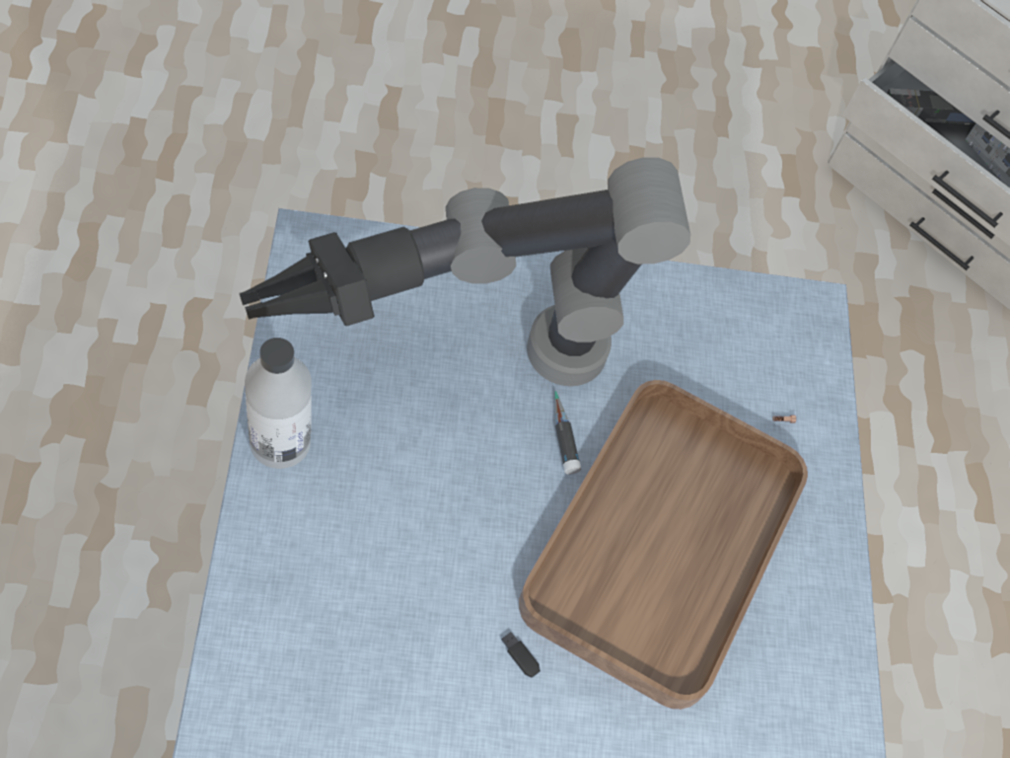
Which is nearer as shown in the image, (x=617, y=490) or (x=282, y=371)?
(x=282, y=371)

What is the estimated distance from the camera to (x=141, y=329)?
7.304 ft

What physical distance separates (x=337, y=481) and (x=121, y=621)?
867mm

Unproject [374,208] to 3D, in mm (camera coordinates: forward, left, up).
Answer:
(2422, 248, 322)

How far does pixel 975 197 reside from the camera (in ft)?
7.532

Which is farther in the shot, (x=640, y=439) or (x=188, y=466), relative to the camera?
(x=188, y=466)

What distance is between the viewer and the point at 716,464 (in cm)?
133.0

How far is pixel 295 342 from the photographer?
133.6 cm

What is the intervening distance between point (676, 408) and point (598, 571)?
0.210m

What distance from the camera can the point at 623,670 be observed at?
3.871 feet

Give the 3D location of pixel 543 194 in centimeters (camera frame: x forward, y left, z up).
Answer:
(249.3, -7.6, 35.9)

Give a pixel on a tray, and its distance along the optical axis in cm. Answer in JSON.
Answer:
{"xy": [665, 544], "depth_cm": 127.7}

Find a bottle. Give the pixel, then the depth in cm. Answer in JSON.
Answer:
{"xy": [278, 406], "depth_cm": 115.6}

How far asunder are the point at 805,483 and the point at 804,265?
1.268 metres

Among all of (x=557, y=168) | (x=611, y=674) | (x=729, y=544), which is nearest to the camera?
(x=611, y=674)

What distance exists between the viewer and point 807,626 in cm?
125.7

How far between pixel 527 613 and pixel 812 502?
336 millimetres

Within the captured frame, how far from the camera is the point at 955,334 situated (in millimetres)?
2463

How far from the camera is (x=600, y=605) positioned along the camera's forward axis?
123.5cm
